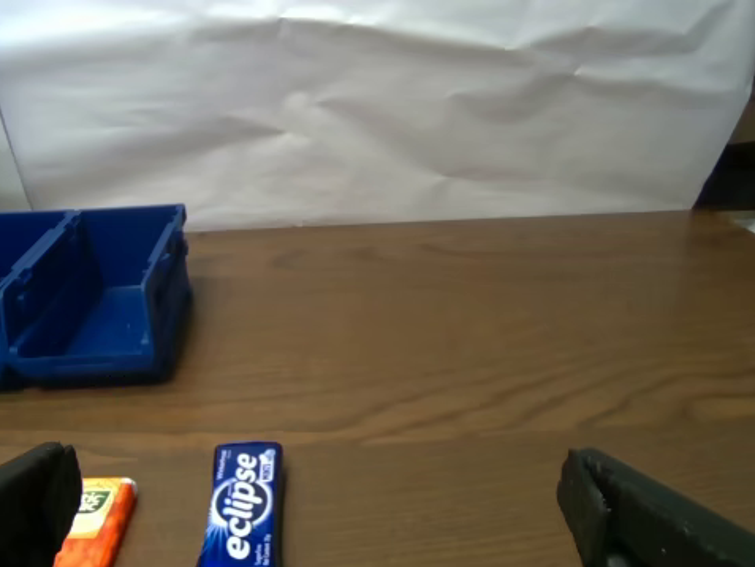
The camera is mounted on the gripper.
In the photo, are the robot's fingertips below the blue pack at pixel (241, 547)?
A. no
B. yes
A

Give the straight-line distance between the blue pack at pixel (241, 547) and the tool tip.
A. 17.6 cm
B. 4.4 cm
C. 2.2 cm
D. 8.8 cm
A

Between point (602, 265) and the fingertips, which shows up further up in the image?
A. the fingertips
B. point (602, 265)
B

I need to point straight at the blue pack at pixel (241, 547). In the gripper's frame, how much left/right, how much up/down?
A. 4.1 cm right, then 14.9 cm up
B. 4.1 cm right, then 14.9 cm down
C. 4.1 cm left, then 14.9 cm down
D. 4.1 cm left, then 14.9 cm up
C

